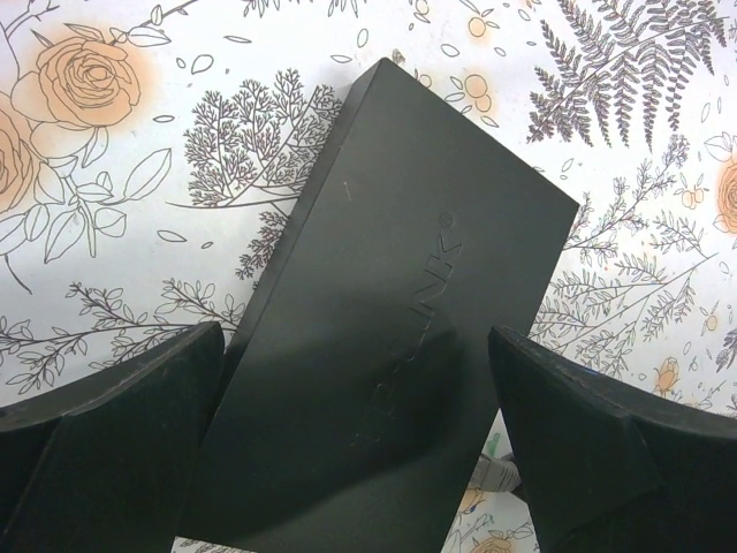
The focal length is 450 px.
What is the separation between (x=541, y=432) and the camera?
0.107 meters

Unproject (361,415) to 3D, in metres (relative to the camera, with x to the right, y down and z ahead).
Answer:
(0.000, 0.043, 0.144)

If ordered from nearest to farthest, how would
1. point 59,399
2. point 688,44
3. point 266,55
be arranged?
point 59,399, point 266,55, point 688,44

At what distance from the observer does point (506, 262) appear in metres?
0.163

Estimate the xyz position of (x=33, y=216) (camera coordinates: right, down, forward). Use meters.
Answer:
(-0.095, -0.019, 0.131)

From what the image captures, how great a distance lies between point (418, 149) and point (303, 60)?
0.177ft

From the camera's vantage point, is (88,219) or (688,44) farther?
(688,44)

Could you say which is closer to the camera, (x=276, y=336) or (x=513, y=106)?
(x=276, y=336)

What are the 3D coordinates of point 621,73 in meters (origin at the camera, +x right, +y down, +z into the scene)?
(0.129, -0.103, 0.221)

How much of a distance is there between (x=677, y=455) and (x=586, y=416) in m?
0.024

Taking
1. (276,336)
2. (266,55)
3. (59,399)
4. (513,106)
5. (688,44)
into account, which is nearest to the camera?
(59,399)

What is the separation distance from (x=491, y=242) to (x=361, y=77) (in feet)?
0.237

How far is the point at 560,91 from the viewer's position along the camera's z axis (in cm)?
20.6

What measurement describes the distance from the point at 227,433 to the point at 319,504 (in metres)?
0.038

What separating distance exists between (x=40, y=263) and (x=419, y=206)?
0.117 m

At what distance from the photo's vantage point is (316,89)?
0.529 feet

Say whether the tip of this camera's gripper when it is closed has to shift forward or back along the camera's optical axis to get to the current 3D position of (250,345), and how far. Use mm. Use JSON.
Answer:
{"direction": "back", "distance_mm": 19}

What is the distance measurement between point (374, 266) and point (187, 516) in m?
0.090

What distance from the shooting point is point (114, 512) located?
0.277ft

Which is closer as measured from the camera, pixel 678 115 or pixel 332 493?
pixel 332 493

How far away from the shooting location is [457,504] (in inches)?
6.32

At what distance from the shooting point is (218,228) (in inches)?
5.96

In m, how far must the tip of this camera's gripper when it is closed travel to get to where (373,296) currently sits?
0.015

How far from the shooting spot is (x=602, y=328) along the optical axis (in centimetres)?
22.7

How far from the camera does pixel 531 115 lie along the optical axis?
0.200 m

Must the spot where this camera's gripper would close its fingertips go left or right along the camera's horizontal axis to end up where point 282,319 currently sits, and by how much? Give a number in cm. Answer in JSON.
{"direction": "left", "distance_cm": 2.1}

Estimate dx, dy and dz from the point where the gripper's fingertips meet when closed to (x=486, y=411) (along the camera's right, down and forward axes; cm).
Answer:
(4.8, 3.0, 1.5)
